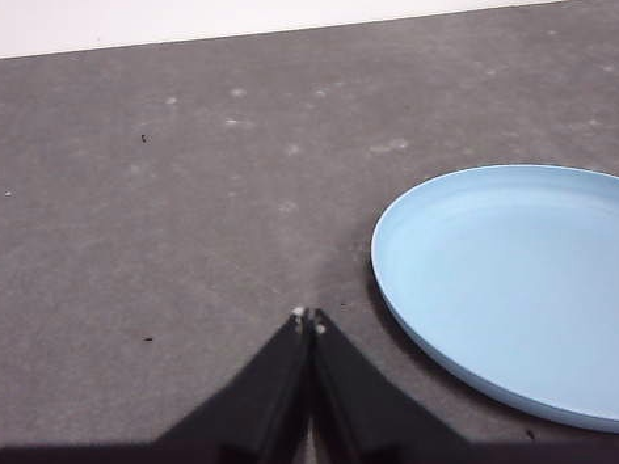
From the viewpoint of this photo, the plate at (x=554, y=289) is 32.6 cm away.
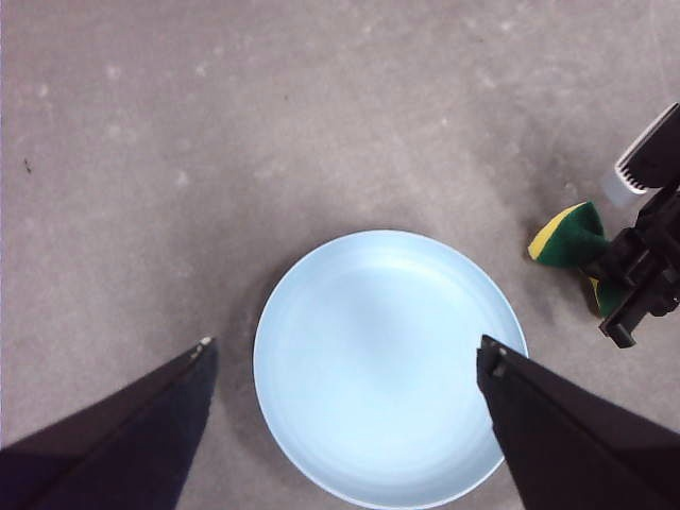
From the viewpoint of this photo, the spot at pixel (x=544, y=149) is 48.1 cm away.
